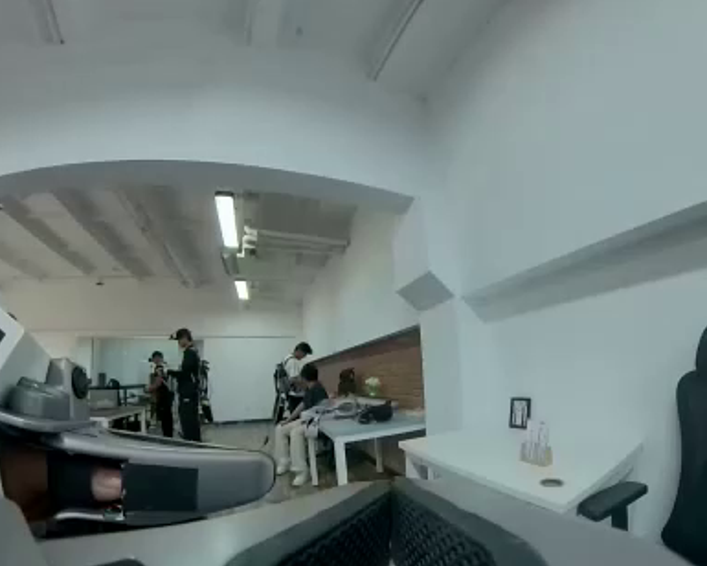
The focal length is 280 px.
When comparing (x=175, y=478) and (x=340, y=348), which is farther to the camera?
(x=340, y=348)

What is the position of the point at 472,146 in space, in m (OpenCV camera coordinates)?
(0.651, -0.810, 1.484)

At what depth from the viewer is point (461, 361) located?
4.412ft

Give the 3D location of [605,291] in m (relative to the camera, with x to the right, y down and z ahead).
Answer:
(0.967, -0.015, 0.835)

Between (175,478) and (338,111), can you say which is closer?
(175,478)

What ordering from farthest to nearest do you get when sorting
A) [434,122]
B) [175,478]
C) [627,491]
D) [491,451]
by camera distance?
[434,122]
[491,451]
[627,491]
[175,478]

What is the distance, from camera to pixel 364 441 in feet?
9.425

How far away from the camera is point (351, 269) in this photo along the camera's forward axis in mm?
3483

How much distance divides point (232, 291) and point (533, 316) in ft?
19.726

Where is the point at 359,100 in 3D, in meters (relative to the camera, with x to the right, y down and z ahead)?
(0.008, -1.272, 1.852)

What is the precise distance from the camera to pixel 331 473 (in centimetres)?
236.7

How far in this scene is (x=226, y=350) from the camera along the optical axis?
563.0 cm

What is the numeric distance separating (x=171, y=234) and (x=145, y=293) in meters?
2.406

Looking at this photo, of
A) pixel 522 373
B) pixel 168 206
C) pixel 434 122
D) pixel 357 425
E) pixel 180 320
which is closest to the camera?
pixel 522 373

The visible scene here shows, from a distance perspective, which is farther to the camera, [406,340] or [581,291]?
[406,340]

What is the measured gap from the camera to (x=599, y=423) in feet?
2.399

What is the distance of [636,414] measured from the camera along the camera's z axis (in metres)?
0.608

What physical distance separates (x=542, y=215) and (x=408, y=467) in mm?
1247

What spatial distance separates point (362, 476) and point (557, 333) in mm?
2292

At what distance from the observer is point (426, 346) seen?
5.506 feet

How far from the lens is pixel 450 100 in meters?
1.732

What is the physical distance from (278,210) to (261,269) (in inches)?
54.01

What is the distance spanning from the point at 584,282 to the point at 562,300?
0.130 meters
